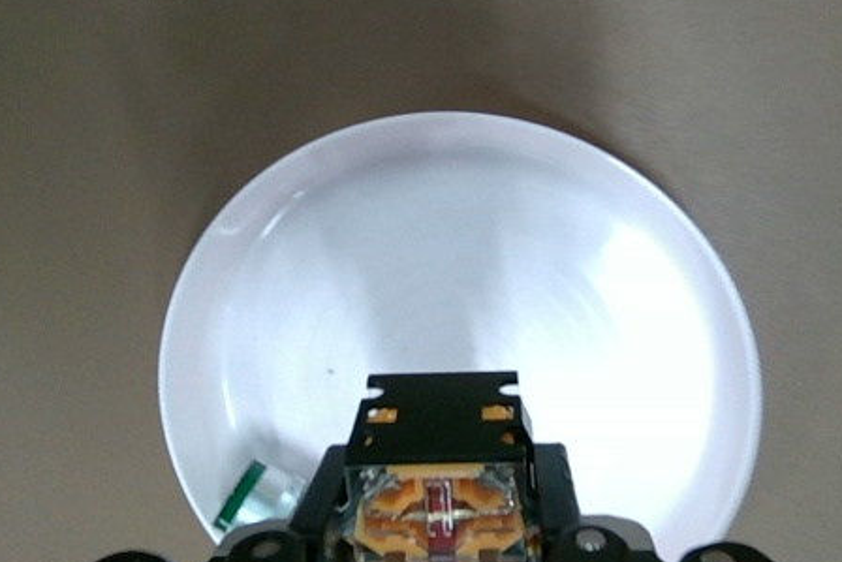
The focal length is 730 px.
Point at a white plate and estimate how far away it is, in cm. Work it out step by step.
Location: (410, 241)
Edges: (168, 315), (753, 347)
Size in the image = sqrt((753 - 168)^2 + (347 - 315)^2) = 586 px
True size ≈ 17.8 cm
Depth = focal length * true size / size in the image = 730 * 17.8 / 586 = 22.2 cm
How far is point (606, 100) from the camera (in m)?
0.218
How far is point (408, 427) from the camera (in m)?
0.141
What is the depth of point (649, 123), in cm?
21.8
